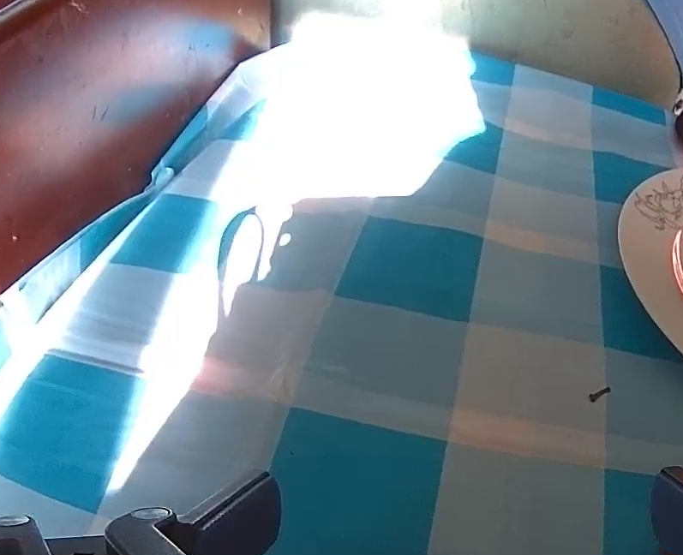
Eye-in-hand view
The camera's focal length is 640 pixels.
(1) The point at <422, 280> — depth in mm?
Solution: 270 millimeters
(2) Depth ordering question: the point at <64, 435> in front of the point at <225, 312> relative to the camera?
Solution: Yes
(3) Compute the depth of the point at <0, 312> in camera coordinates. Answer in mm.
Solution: 238 millimeters
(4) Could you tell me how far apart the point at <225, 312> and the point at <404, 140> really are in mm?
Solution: 157 millimeters
